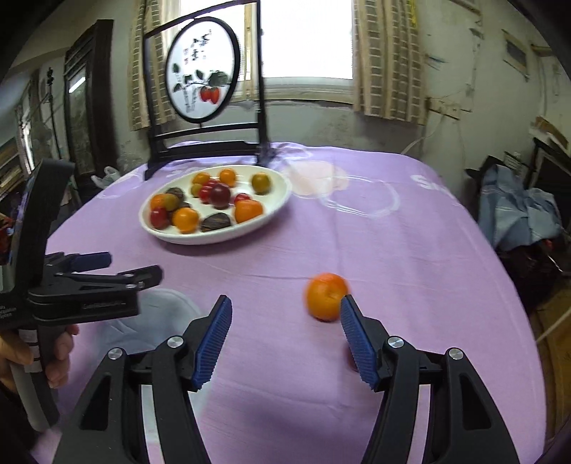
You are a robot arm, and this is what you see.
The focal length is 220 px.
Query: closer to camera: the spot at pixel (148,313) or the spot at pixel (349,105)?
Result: In this photo, of the spot at pixel (148,313) and the spot at pixel (349,105), the one closer to the camera is the spot at pixel (148,313).
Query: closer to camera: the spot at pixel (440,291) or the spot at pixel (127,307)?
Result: In this photo, of the spot at pixel (440,291) and the spot at pixel (127,307), the one closer to the camera is the spot at pixel (127,307).
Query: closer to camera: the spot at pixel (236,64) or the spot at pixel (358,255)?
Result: In this photo, of the spot at pixel (236,64) and the spot at pixel (358,255), the one closer to the camera is the spot at pixel (358,255).
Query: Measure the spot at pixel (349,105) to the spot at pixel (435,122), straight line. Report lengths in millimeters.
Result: The distance of the spot at pixel (349,105) from the spot at pixel (435,122) is about 462 millimeters.
